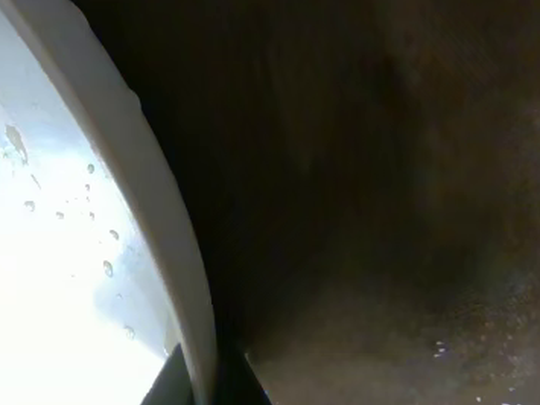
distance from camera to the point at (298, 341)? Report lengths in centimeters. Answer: around 9.4 cm
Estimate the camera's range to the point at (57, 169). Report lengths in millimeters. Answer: around 95 mm
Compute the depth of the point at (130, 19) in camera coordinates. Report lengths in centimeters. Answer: around 7.7 cm
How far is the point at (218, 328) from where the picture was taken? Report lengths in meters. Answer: around 0.100 m
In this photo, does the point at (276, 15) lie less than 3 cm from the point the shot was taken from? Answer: no
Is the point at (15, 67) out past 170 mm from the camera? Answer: no
